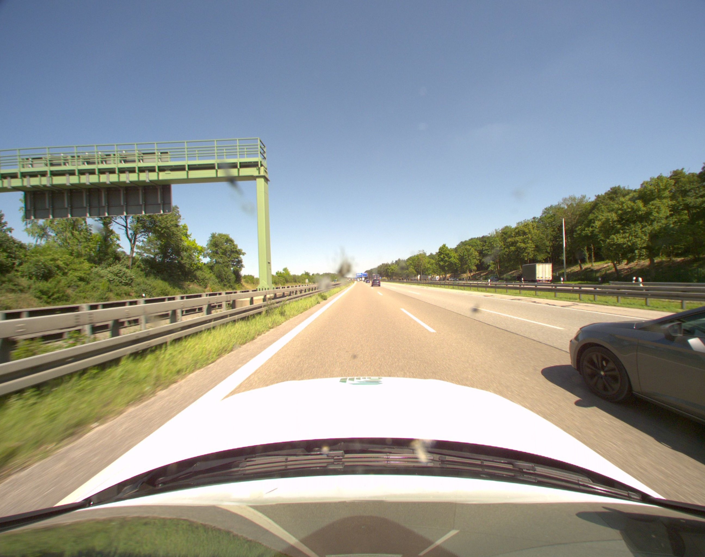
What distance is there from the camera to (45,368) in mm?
3073

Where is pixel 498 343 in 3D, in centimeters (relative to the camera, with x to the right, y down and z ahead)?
(316, 146, 590)

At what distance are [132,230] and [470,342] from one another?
4039cm

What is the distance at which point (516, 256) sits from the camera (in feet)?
231

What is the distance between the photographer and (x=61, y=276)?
25150 mm

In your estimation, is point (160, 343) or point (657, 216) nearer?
point (160, 343)

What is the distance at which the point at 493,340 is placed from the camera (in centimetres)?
615

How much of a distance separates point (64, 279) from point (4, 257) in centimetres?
401

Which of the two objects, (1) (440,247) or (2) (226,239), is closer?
(2) (226,239)

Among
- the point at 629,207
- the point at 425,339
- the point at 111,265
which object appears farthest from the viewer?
the point at 629,207

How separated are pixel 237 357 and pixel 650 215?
4828 cm

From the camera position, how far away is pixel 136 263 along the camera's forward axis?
115ft

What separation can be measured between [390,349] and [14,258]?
1367 inches

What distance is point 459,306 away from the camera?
530 inches

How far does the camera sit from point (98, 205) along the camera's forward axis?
14359mm

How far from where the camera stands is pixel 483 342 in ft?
19.5

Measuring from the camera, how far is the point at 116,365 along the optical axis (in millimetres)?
3886

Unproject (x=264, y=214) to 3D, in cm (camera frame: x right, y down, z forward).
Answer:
(-467, -308, 1321)

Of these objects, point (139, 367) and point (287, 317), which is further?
point (287, 317)

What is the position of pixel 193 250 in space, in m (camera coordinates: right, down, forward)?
(-27.13, -4.31, 43.57)

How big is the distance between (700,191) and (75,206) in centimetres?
6052

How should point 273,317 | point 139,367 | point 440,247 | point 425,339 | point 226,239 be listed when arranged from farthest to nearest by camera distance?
1. point 440,247
2. point 226,239
3. point 273,317
4. point 425,339
5. point 139,367

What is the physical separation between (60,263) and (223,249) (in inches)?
1131
